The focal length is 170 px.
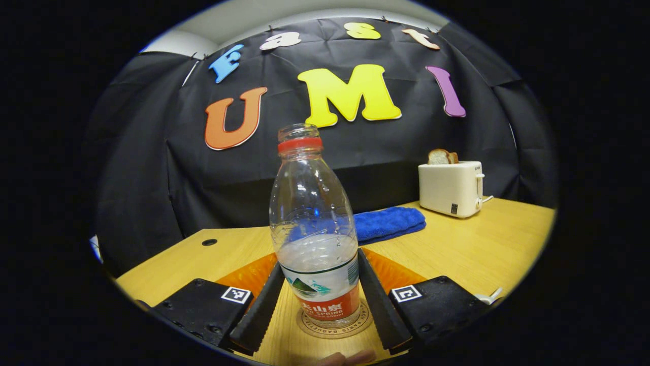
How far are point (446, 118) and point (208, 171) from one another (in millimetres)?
933

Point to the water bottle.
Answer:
(315, 244)

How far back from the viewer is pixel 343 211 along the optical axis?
0.339 ft

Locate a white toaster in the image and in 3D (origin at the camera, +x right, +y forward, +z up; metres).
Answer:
[451,188], at (0.310, 0.311, -0.005)

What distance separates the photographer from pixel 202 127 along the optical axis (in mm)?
479

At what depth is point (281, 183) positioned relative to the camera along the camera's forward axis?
3.97 inches

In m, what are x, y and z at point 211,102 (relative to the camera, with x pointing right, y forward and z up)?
(-0.490, 0.482, 0.412)

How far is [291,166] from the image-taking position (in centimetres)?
10.0

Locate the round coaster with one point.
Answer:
[332, 328]

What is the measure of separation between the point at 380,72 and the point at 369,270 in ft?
2.258

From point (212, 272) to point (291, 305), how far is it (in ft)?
0.596

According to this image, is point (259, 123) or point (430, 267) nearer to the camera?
point (430, 267)

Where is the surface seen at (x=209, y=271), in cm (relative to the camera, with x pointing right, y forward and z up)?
(-22.1, 21.2, -18.6)

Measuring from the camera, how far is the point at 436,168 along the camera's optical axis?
355mm

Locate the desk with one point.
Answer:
[472, 249]

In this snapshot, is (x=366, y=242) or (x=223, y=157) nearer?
(x=366, y=242)

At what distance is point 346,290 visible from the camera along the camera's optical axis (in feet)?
0.325

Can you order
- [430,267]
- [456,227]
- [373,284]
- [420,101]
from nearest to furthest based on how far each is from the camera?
[373,284], [430,267], [456,227], [420,101]

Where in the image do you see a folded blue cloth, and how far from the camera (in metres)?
(391,223), 0.310 metres

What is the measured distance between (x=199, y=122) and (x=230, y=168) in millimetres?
307

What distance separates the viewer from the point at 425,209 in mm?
420

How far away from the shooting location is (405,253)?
0.763 ft
